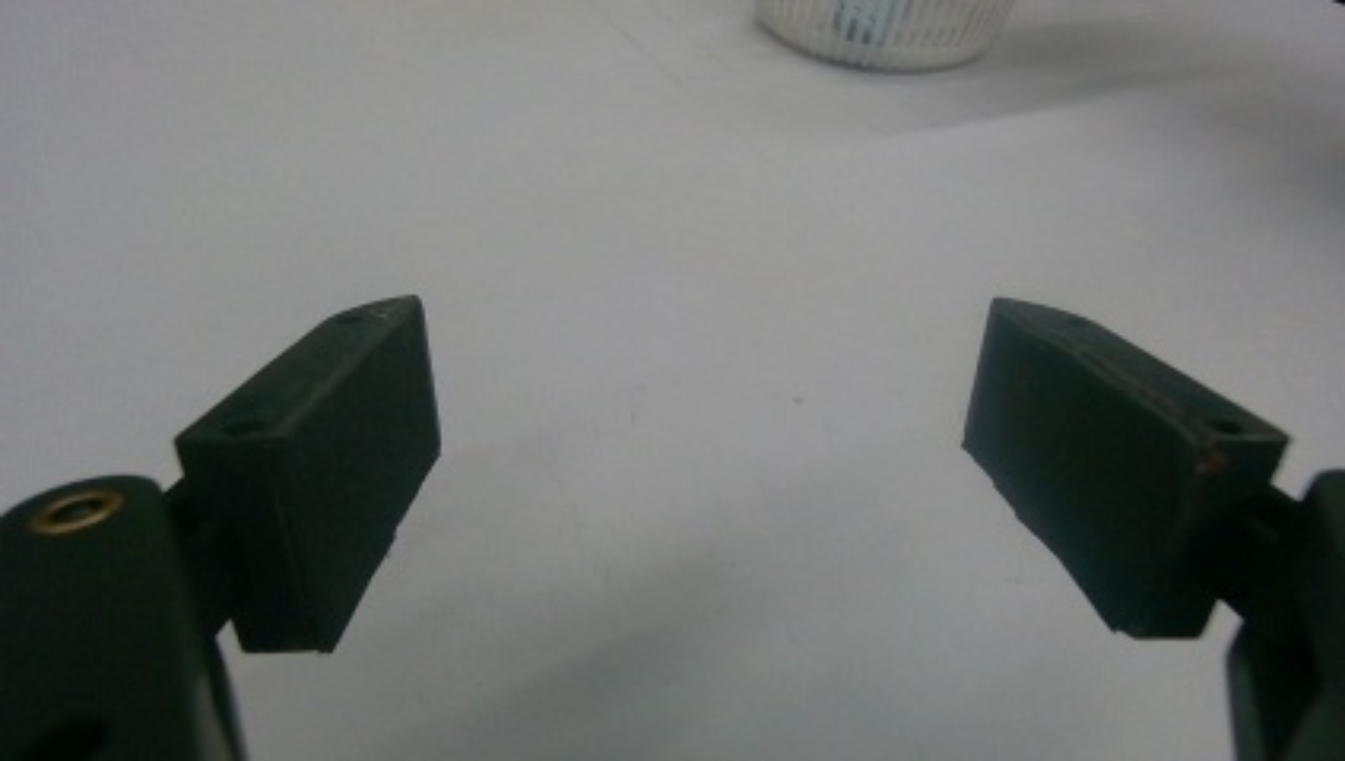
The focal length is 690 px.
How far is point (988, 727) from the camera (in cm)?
12.2
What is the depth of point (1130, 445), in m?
0.07
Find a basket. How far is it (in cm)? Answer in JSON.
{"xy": [892, 36], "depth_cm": 30.1}
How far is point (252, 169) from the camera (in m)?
0.21
